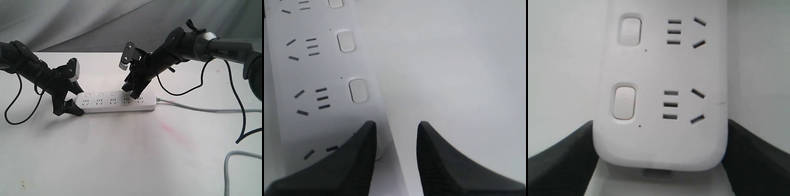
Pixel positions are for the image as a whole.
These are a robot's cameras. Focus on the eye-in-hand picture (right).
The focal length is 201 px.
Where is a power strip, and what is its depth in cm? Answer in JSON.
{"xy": [659, 135], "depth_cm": 9.7}
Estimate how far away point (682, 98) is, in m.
0.10
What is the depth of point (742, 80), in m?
0.14
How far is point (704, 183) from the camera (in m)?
0.12
